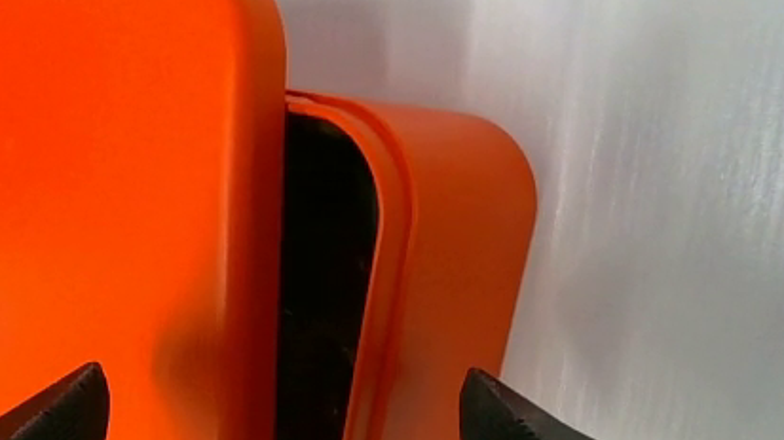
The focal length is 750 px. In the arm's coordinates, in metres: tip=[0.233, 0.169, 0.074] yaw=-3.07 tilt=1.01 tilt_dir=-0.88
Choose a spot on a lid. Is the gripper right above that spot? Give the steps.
Lid: pixel (65, 264)
Spot straight below the gripper: (281, 390)
Offset right in the image ≈ -0.062 m
Offset up in the image ≈ 0.022 m
Image right, in the arm's axes = (cos(yaw), sin(yaw)) = (cos(-3.07), sin(-3.07)) = (-0.997, -0.072)
Image up, in the arm's axes = (-sin(yaw), cos(yaw)) = (0.072, -0.997)
Move = offset right * image right + offset up * image up = -0.062 * (-0.997, -0.072) + 0.022 * (0.072, -0.997) = (0.063, -0.017) m
New position = tip + move = (0.233, 0.169) + (0.063, -0.017) = (0.296, 0.152) m
Distance to move = sqrt(0.063^2 + (-0.017)^2) = 0.065 m
Lined up (within 0.02 m)? 0.065 >= 0.02, so no
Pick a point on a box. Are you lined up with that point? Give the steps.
Box: pixel (445, 321)
Spot straight below the gripper: (281, 390)
Offset right in the image ≈ 0.023 m
Offset up in the image ≈ 0.013 m
Image right, in the arm's axes = (cos(yaw), sin(yaw)) = (cos(-3.07), sin(-3.07)) = (-0.997, -0.072)
Image up, in the arm's axes = (-sin(yaw), cos(yaw)) = (0.072, -0.997)
Move = offset right * image right + offset up * image up = 0.023 * (-0.997, -0.072) + 0.013 * (0.072, -0.997) = (-0.022, -0.015) m
New position = tip + move = (0.233, 0.169) + (-0.022, -0.015) = (0.211, 0.154) m
Distance to move = sqrt((-0.022)^2 + (-0.015)^2) = 0.027 m
Lined up (within 0.02 m)? 0.027 >= 0.02, so no
